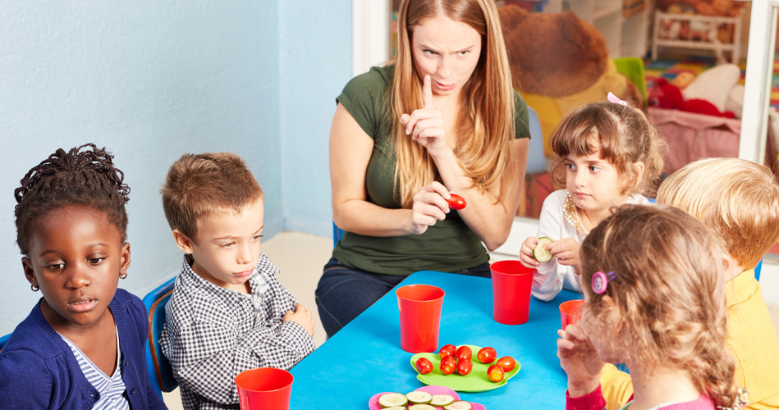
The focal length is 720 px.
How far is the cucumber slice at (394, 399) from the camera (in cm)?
109.4
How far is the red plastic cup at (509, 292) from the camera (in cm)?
139.2
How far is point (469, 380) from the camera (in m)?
1.180
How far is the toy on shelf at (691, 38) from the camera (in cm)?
321.1
